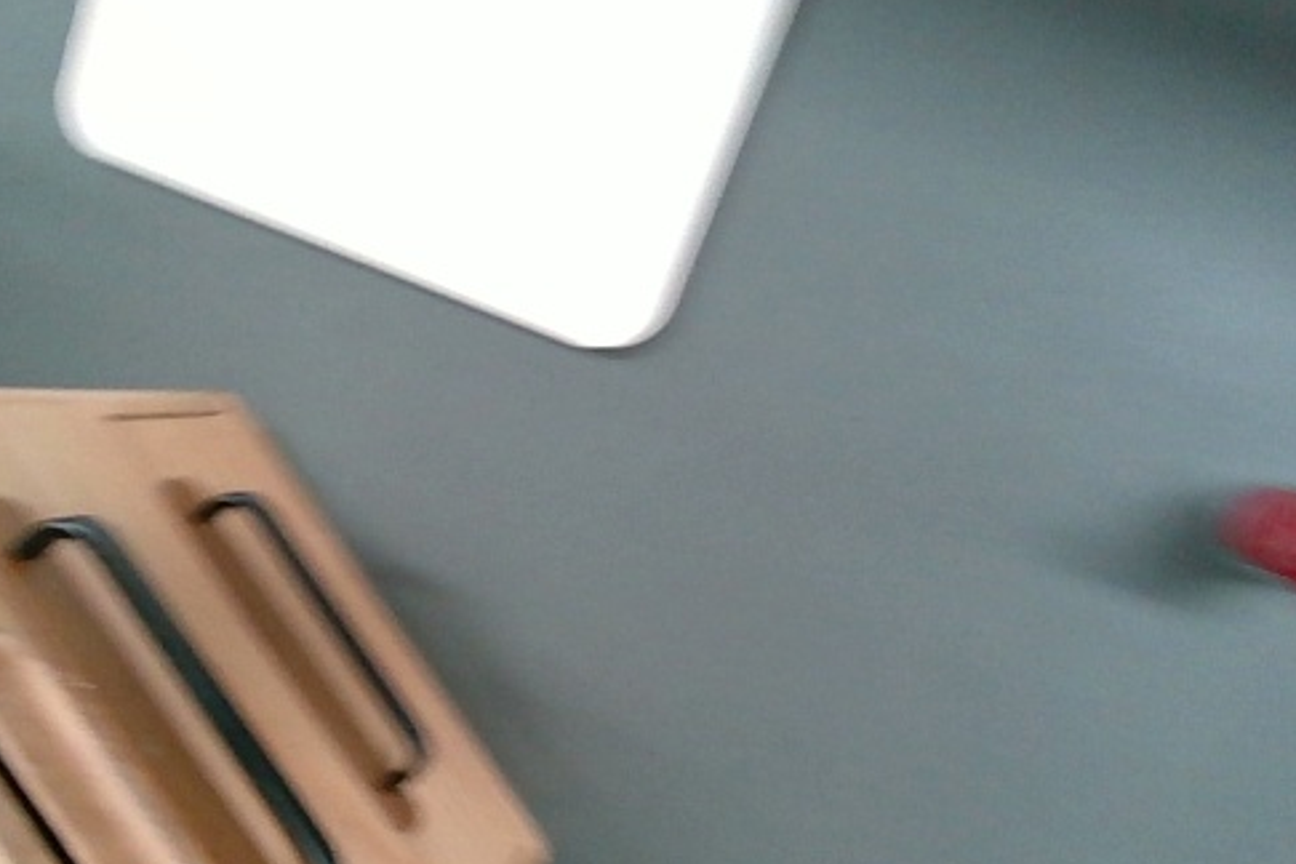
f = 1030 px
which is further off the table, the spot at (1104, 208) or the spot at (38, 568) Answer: It's the spot at (38, 568).
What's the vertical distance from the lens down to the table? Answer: It's 58.7 centimetres up.
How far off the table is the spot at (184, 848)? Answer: It's 29.9 centimetres up.
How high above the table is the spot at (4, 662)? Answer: It's 31.0 centimetres up.
